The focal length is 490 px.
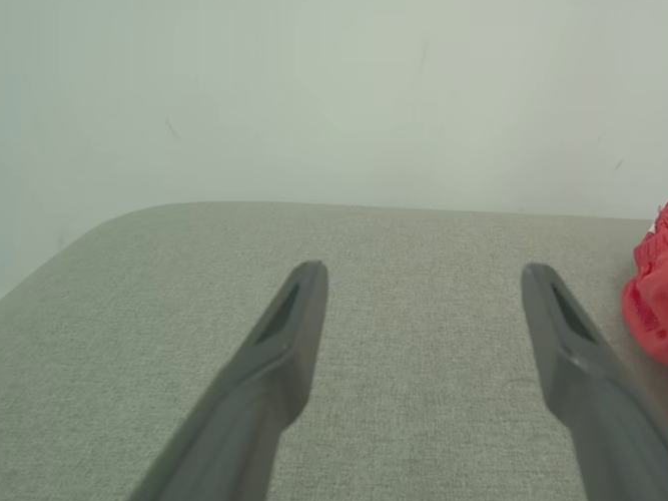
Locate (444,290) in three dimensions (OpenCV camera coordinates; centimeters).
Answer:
(7.5, 2.7, 33.1)

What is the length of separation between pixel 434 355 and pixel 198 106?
48.3 cm

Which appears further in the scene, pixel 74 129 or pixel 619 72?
pixel 74 129

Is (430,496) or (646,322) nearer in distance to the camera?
(430,496)

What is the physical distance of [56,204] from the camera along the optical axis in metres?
0.73

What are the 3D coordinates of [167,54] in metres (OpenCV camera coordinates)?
(-0.199, -0.236, 0.604)

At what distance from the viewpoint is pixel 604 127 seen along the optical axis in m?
0.56

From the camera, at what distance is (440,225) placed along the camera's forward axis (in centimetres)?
42.9

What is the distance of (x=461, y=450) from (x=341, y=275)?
16.0 cm

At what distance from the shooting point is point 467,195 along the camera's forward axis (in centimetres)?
63.2

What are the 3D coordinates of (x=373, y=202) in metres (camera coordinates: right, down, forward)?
(0.052, -0.064, 0.656)

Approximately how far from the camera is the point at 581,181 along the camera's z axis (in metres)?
0.60

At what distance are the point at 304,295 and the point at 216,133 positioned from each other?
0.59m

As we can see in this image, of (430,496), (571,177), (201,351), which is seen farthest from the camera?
(571,177)

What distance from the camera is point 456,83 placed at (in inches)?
22.24

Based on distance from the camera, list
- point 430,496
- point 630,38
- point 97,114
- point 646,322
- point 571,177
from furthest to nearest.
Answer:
point 97,114 → point 571,177 → point 630,38 → point 646,322 → point 430,496

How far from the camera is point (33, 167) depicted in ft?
2.33

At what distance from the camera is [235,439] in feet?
0.24

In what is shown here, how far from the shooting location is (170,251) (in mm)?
420

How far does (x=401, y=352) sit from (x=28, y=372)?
0.22 m

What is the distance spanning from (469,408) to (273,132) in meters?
0.47

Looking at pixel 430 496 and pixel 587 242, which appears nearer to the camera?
pixel 430 496

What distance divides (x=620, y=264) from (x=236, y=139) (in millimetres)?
477
